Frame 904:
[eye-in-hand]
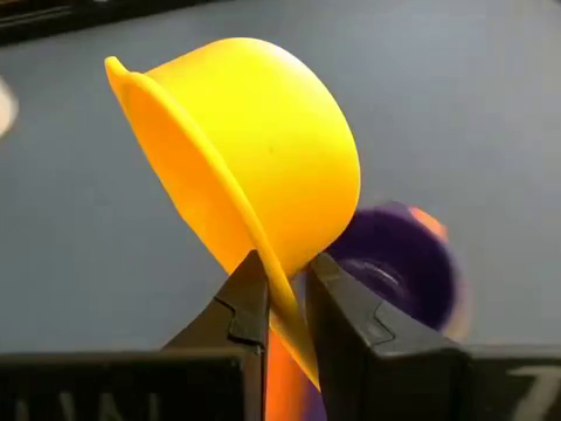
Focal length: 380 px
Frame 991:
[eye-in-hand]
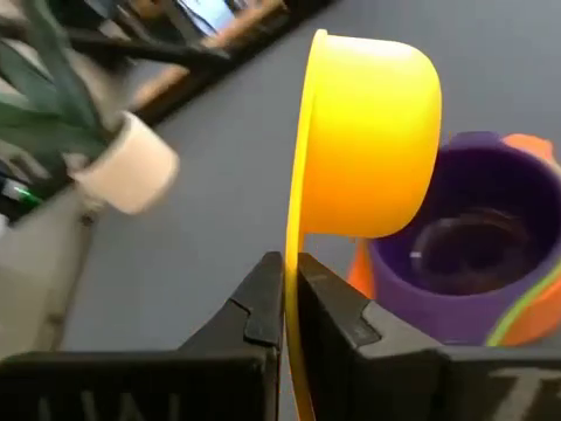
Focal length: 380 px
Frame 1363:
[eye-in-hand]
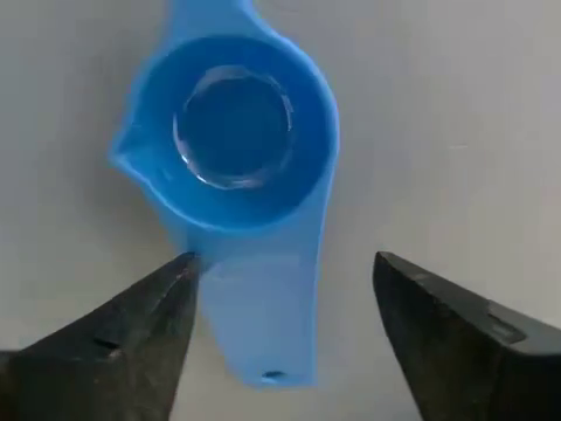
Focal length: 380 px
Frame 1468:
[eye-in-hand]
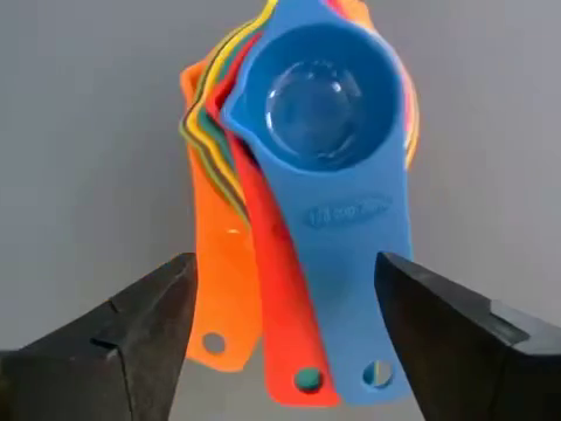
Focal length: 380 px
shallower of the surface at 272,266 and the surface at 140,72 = the surface at 272,266
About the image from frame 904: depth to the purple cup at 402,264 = 8.4 in
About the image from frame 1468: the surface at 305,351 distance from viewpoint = 5.1 in
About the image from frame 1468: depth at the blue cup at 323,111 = 5.1 in
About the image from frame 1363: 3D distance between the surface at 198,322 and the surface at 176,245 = 1.8 in
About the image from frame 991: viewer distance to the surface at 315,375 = 3.2 in
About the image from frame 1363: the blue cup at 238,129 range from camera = 4.4 in
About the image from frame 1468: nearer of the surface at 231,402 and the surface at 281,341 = the surface at 281,341
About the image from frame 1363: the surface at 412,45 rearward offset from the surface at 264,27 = 1.3 in
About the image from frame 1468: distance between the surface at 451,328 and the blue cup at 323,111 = 3.2 in
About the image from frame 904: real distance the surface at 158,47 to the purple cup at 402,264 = 13.9 in
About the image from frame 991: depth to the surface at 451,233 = 7.8 in
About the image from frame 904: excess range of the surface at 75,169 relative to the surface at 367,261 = 3.9 in
